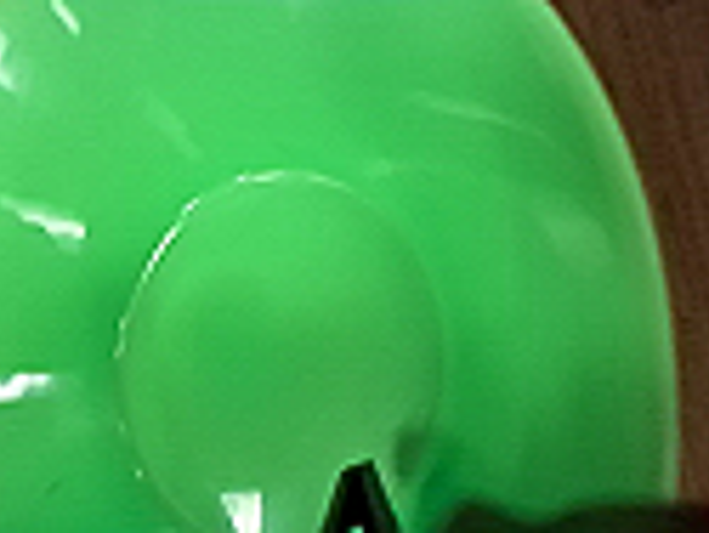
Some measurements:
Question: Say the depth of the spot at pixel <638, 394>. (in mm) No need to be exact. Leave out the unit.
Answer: 67

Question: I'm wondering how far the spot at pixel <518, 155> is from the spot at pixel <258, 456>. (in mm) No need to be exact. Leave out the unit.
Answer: 137

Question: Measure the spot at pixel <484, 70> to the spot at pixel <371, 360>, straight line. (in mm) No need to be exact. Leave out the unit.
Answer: 94

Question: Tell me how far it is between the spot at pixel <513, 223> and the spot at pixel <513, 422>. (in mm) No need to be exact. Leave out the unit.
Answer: 40

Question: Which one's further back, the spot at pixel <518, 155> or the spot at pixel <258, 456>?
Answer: spot at pixel <258, 456>

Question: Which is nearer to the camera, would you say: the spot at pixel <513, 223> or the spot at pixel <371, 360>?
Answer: spot at pixel <513, 223>

